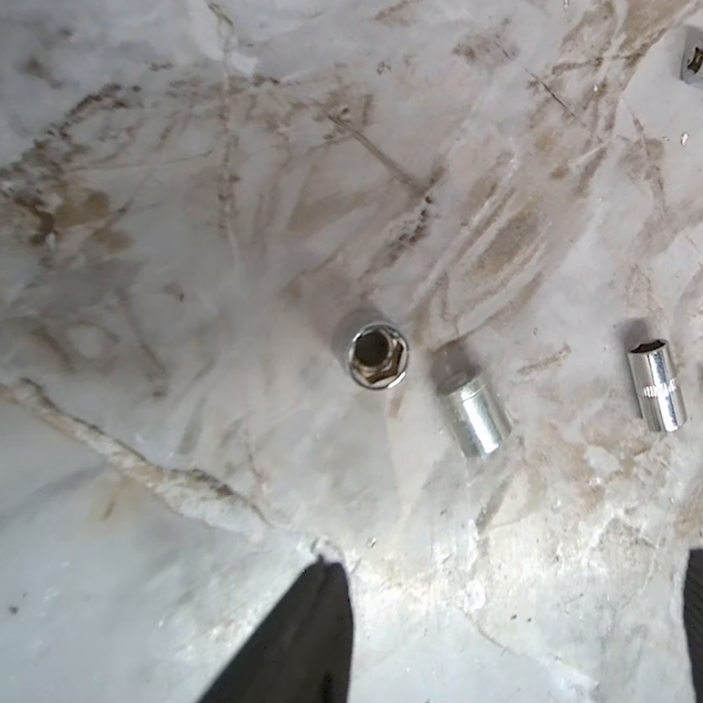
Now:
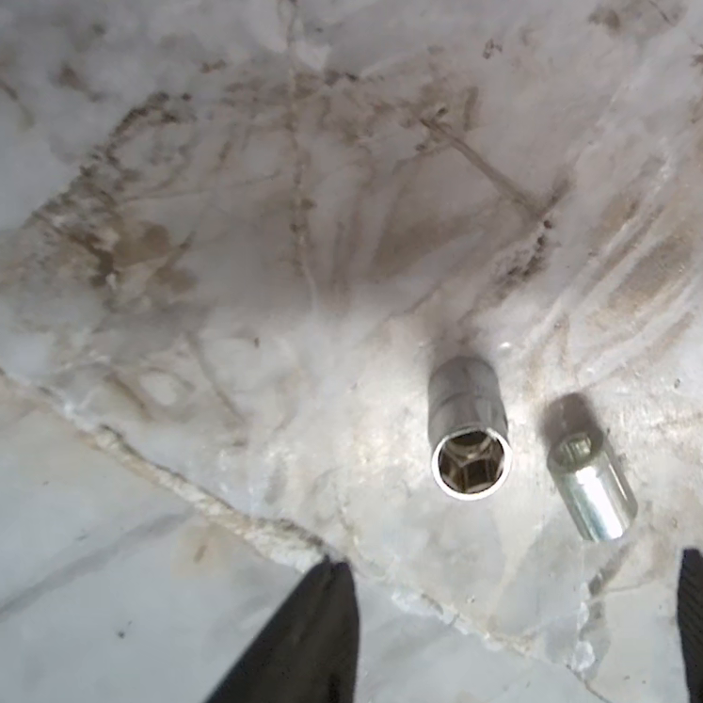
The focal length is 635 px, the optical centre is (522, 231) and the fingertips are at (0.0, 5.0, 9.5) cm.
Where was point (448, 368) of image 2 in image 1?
[350, 319]
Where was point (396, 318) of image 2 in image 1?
[306, 276]
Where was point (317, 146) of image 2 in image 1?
[244, 132]
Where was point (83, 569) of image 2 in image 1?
out of view
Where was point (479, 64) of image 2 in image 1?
[373, 78]
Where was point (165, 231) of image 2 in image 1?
[106, 198]
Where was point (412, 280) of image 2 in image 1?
[320, 244]
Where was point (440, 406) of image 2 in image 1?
[343, 351]
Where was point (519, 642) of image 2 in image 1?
[416, 586]
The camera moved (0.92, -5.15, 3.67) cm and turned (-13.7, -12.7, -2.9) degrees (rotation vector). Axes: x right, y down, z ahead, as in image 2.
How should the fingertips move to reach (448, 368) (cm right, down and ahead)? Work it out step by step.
Same point in image 1: (350, 319)
Lens distortion: small
Corrected for the turn = (350, 319) rotated by (13.7, 12.7, 2.9) degrees = (495, 160)
Parallax in y = 160 - 368 = -208 px
Pixels from centre = 160 - 231 = -71 px
Depth = (focal length * move down - pixels from centre * move ahead) / parallax = (635 * (-5.15) - (-71) * 3.67) / (-208) = (-3270.25 - (-260.57)) / (-208) = -3009.68 / (-208) = 14.5 cm
Right of the camera ~ -1.7 cm
Down from the camera ~ 2.9 cm
From the fingertips = (right, down, depth) - fingertips = (-1.7, 2.9, 14.5) - (0.0, 5.0, 9.5) = (-1.7, -2.1, 5.0) cm
If I closed now, would that point be between the fingertips? no
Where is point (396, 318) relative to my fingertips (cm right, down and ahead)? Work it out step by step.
Same point in image 1: (306, 276)
Lens distortion: small
Corrected for the turn = (306, 276) rotated by (13.7, 12.7, 2.9) degrees = (455, 117)
Parallax in y = 117 - 318 = -201 px
Pixels from centre = 117 - 231 = -114 px
Depth = (focal length * move down - pixels from centre * move ahead) / parallax = (635 * (-5.15) - (-114) * 3.67) / (-201) = (-3270.25 - (-418.38)) / (-201) = -2851.87 / (-201) = 14.2 cm
Right of the camera = (x - centre x) * depth / focal length = (396 - 522) * 14.2 / 635 = -2.8 cm
Down from the camera = (y - centre y) * depth / focal length = (318 - 231) * 14.2 / 635 = 1.9 cm
From the fingertips = (right, down, depth) - fingertips = (-2.8, 1.9, 14.2) - (0.0, 5.0, 9.5) = (-2.8, -3.1, 4.7) cm
If I closed now, would that point be between the fingertips? no
